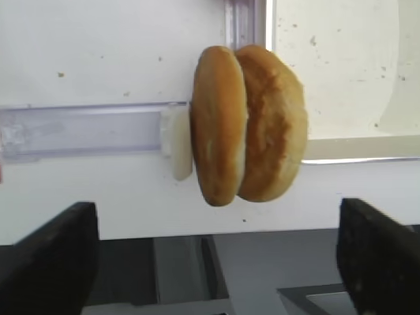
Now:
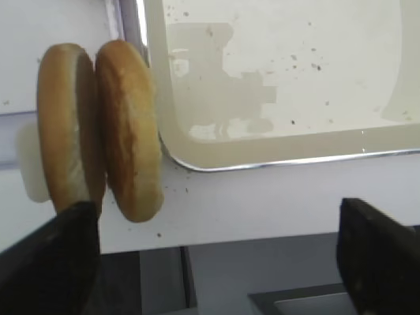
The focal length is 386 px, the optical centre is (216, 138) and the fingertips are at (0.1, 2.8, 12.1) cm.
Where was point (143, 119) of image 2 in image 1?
[297, 111]
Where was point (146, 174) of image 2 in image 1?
[294, 158]
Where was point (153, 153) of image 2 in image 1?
[303, 141]
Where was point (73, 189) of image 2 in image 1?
[237, 166]
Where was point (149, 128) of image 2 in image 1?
[302, 119]
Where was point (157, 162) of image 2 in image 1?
[304, 149]
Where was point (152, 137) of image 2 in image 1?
[304, 127]
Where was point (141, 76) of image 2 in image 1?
[292, 77]
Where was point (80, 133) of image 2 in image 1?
[245, 120]
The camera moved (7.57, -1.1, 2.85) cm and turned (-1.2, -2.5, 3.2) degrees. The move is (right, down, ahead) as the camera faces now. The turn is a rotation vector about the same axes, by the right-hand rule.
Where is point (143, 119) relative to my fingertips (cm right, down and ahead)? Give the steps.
Match in image 1: (297, 111)
Lens distortion: small
Without the rotation = (297, 111) rotated by (1.2, 2.5, -3.2) degrees = (313, 98)
Shift in x = 313 - 143 = 170 px
Pixels from centre = 313 - 216 = 97 px
Depth = (focal length · move right - pixels from centre · move ahead) / shift = (386 · 7.57 - 97 · 2.85) / 170 = (2922.02 - 276.45) / 170 = 2645.57 / 170 = 15.6 cm
Right of the camera = (x - centre x) · depth / focal length = (143 - 216) · 15.6 / 386 = -3.0 cm
Down from the camera = (y - centre y) · depth / focal length = (119 - 138) · 15.6 / 386 = -0.8 cm
Offset = (right, down, depth) - fingertips = (-3.0, -0.8, 15.6) - (0.1, 2.8, 12.1) = (-3.1, -3.6, 3.5) cm
Between the fingers? no
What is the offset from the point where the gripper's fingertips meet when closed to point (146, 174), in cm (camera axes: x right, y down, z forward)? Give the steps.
Match in image 1: (294, 158)
Lens distortion: small
Without the rotation = (294, 158) rotated by (1.2, 2.5, -3.2) degrees = (312, 145)
Shift in x = 312 - 146 = 166 px
Pixels from centre = 312 - 216 = 96 px
Depth = (focal length · move right - pixels from centre · move ahead) / shift = (386 · 7.57 - 96 · 2.85) / 166 = (2922.02 - 273.6) / 166 = 2648.42 / 166 = 16.0 cm
Right of the camera = (x - centre x) · depth / focal length = (146 - 216) · 16.0 / 386 = -2.9 cm
Down from the camera = (y - centre y) · depth / focal length = (174 - 138) · 16.0 / 386 = 1.5 cm
Offset = (right, down, depth) - fingertips = (-2.9, 1.5, 16.0) - (0.1, 2.8, 12.1) = (-3.0, -1.3, 3.9) cm
Between the fingers? no
